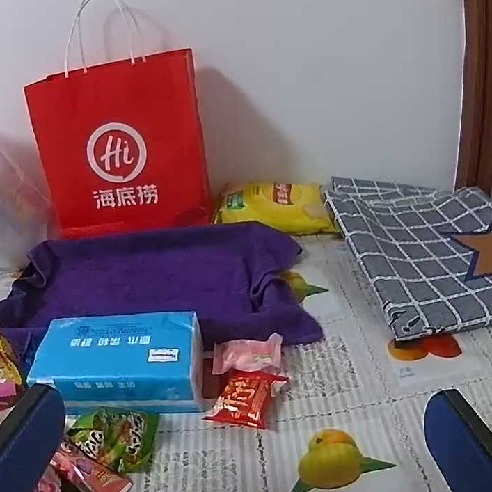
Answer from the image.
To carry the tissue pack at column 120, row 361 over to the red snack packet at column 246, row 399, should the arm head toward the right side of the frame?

yes

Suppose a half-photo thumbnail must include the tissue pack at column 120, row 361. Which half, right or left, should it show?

left

